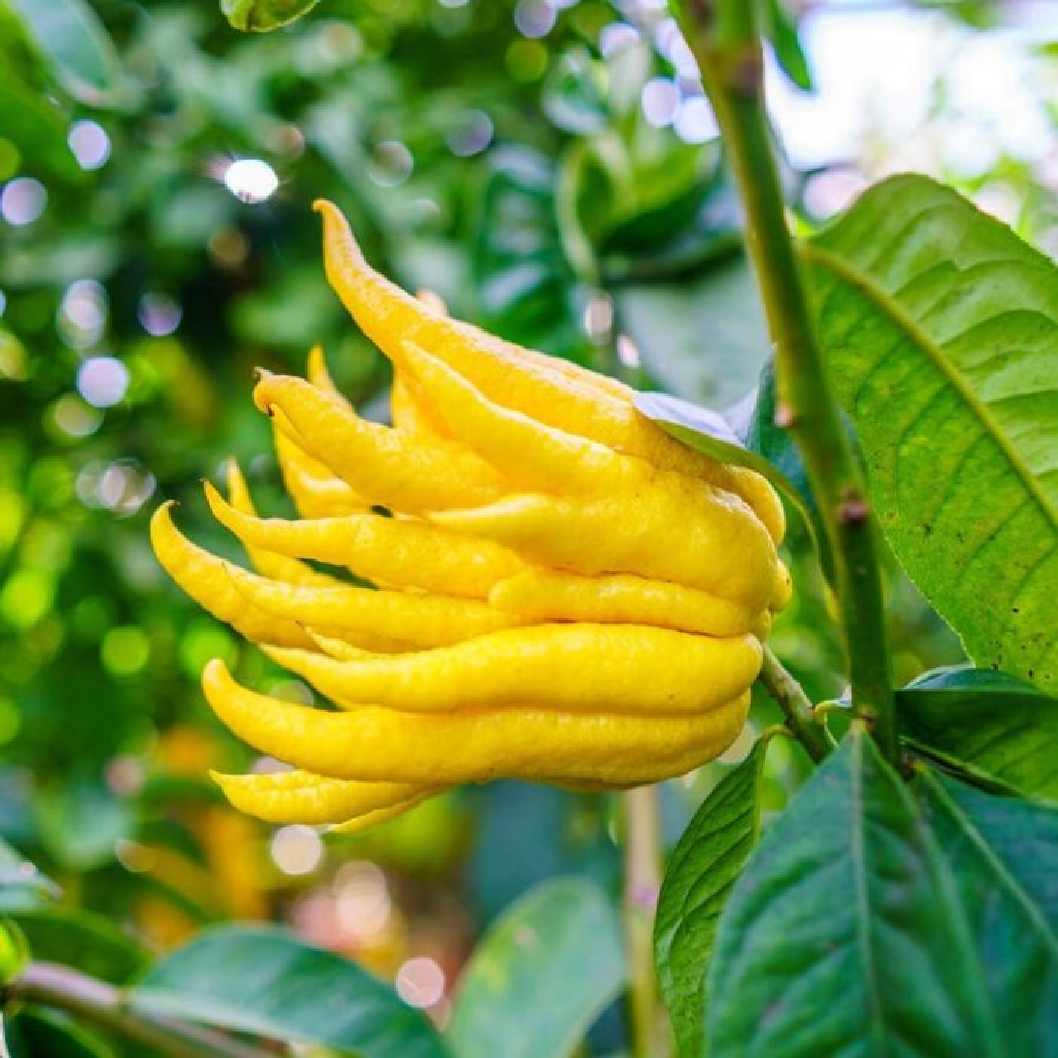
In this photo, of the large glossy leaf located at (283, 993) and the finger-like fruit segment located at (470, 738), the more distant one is the large glossy leaf.
